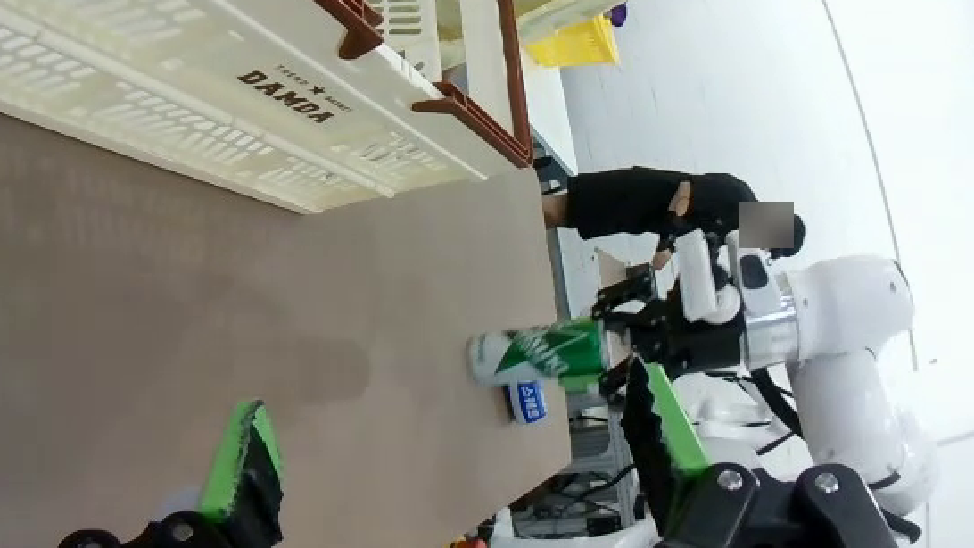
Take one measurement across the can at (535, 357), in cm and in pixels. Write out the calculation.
True size ≈ 4.9 cm
Opposite edges: (532, 330), (539, 379)
Size in the image = √((539 − 532)² + (379 − 330)²) = 49 px
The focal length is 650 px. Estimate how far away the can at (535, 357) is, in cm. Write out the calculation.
Depth = focal length × true size / size in the image = 650 × 4.9 / 49 = 65.0 cm
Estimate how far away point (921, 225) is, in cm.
371.8
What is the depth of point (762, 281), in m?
0.543
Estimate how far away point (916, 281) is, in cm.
369.7
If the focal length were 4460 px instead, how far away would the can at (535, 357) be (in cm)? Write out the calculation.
Depth = focal length × true size / size in the image = 4460 × 4.9 / 49 = 446.0 cm
